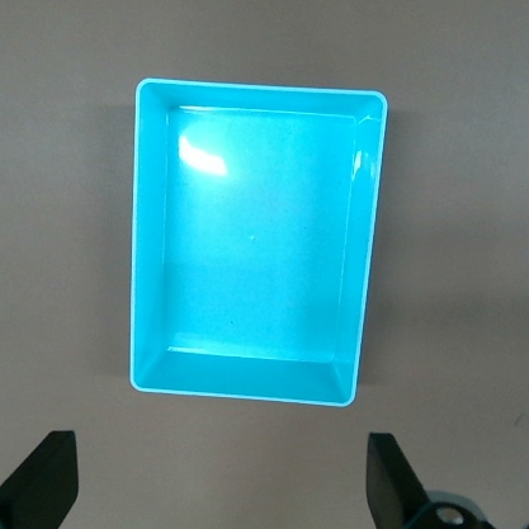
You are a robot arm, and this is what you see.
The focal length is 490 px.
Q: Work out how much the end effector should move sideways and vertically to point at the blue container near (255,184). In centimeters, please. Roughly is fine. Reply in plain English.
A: Needs 1 cm to the right and 13 cm up to point at the blue container.
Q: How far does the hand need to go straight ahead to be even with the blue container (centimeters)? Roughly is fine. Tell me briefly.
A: Something like 43 cm.
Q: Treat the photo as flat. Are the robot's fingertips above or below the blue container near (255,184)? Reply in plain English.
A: The robot's fingertips appear below the blue container near (255,184) in the photo.
